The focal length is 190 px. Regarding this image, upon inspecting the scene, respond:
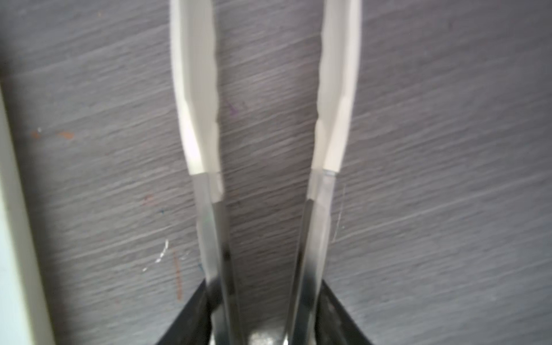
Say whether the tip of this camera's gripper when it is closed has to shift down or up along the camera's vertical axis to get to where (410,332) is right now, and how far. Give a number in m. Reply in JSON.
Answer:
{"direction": "down", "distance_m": 0.022}

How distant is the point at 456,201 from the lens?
0.096 metres

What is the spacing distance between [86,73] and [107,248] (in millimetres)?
88

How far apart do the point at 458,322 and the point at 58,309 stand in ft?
0.659

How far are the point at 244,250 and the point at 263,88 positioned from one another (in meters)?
0.079

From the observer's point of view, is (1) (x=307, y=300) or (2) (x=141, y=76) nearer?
(1) (x=307, y=300)

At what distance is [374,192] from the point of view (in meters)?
0.097

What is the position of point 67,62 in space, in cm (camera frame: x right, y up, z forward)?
(-10.6, 5.7, 10.4)

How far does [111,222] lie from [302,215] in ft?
0.324

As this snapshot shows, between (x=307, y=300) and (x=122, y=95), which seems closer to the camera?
(x=307, y=300)

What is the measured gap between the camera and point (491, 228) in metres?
0.095

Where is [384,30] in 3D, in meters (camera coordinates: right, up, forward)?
(0.062, 0.069, 0.100)

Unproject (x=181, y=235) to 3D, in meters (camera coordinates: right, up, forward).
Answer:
(-0.043, -0.029, 0.100)

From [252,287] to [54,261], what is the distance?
104mm

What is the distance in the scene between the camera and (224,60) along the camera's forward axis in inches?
4.00

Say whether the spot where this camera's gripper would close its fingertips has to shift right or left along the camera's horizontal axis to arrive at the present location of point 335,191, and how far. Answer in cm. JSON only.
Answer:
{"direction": "right", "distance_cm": 3.7}

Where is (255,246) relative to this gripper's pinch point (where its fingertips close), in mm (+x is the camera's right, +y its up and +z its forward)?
(-3, 16, 4)

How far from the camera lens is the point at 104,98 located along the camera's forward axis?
0.103m

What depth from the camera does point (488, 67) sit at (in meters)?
0.098

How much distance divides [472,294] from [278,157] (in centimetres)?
11.4

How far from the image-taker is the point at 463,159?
97 millimetres

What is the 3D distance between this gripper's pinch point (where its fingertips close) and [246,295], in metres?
0.011

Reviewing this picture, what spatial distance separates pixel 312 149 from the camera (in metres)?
0.099

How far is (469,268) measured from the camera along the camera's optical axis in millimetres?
95
